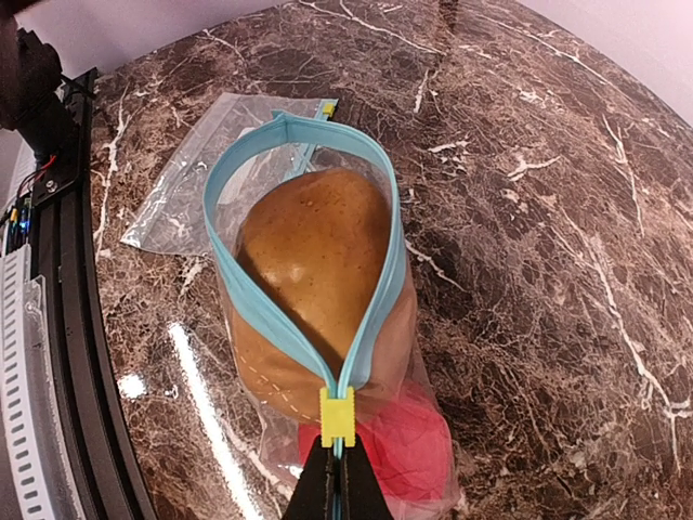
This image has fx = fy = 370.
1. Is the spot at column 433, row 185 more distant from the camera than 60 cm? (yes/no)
No
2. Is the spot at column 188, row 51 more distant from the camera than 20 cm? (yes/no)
Yes
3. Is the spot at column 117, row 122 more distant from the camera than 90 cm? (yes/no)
No
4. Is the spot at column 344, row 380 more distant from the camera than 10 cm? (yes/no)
No
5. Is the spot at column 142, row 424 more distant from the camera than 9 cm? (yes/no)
Yes
